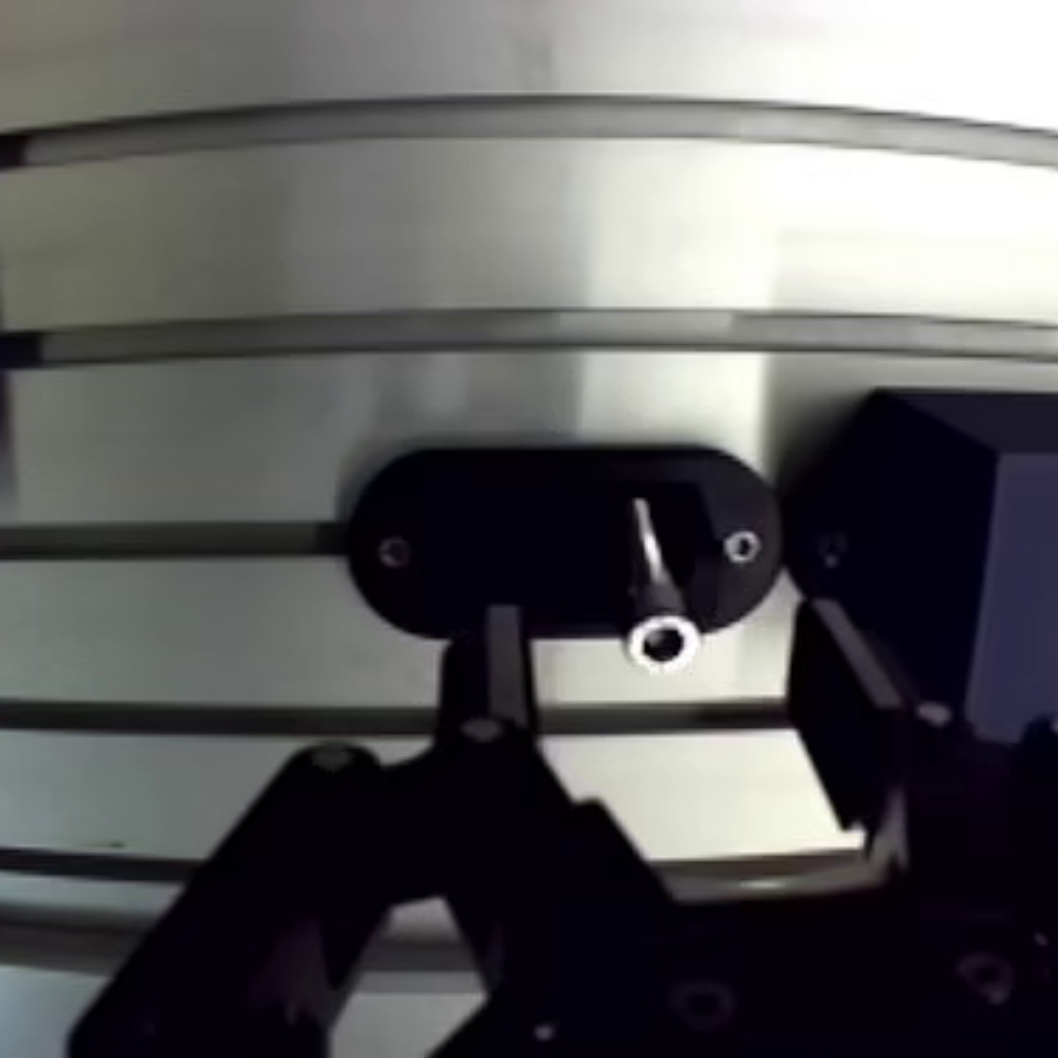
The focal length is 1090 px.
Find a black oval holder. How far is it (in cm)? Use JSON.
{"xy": [499, 536], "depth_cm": 24.7}
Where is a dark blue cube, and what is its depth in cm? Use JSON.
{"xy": [1048, 564], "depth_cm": 18.9}
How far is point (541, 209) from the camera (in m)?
0.239
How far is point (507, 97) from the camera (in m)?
0.231
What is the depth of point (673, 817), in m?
0.286
